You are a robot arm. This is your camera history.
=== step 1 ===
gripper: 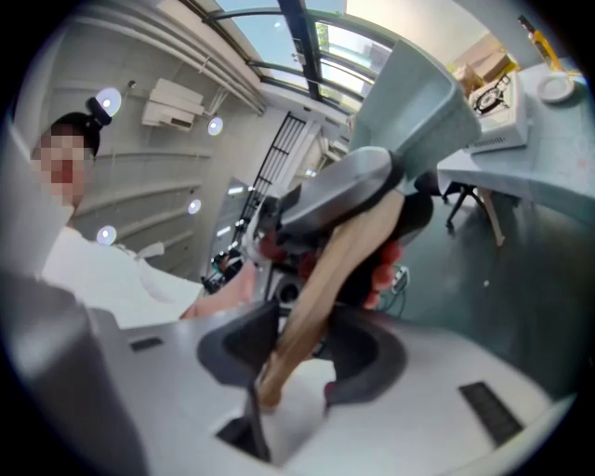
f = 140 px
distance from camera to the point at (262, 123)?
459 cm

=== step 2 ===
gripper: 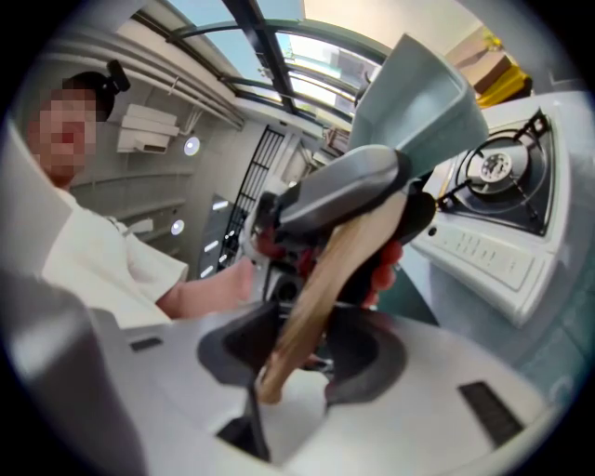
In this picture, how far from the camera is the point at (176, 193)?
478 cm

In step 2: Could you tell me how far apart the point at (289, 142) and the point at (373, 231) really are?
544 cm

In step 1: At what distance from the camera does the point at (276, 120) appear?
450 cm

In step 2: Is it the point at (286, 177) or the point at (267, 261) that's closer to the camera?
the point at (267, 261)

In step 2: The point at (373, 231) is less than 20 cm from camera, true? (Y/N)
Y

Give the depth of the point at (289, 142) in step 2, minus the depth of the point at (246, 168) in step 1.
-89 cm

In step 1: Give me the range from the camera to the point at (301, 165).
498 cm

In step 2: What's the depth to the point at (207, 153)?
479 cm

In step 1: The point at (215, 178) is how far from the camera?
558 cm

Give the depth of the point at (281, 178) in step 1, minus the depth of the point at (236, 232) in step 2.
-93 cm

